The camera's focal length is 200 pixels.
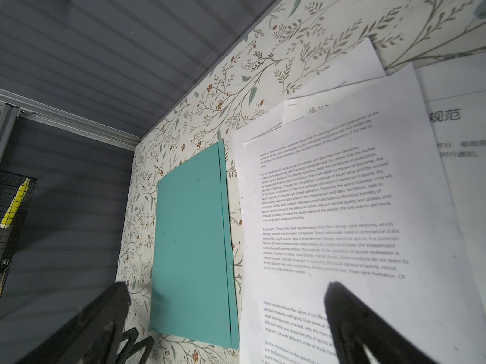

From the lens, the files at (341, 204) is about 22 cm away.
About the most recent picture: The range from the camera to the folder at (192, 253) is 38 cm.
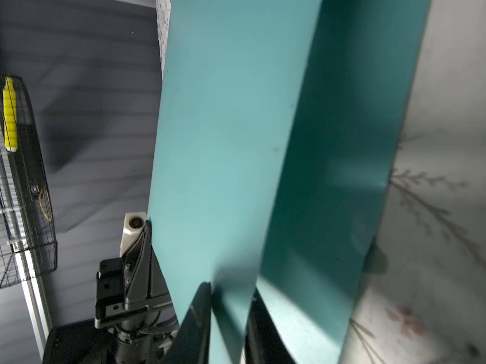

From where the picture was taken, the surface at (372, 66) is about 7 cm away.
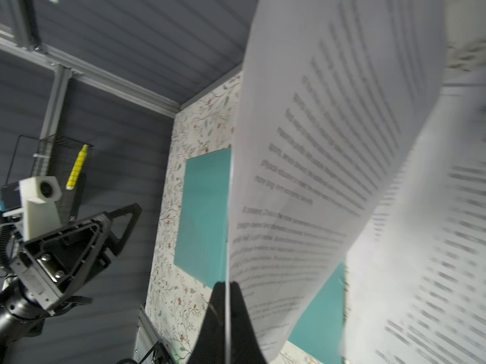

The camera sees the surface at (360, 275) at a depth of 26 cm.
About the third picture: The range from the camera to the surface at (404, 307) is 23 cm.
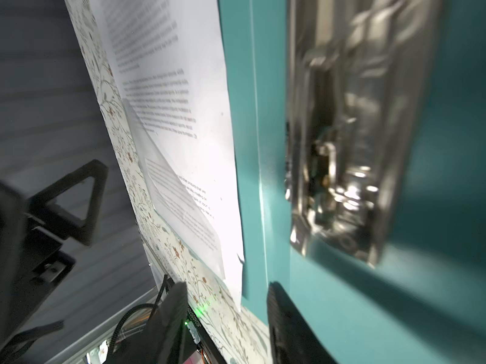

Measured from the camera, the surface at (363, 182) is 7 cm away.
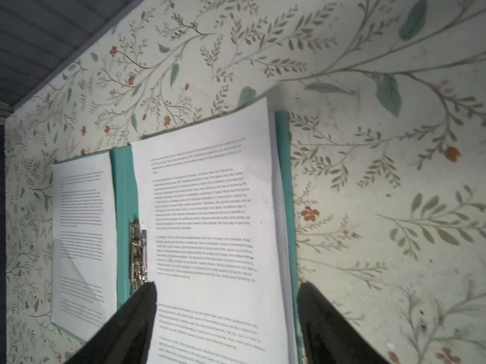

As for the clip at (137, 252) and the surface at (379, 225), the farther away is the clip at (137, 252).
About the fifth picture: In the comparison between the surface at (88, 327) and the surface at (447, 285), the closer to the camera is the surface at (447, 285).
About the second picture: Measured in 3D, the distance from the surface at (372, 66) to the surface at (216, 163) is 6 cm.
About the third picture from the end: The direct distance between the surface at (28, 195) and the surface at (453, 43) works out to 50 cm.
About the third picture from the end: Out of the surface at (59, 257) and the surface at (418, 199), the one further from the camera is the surface at (418, 199).
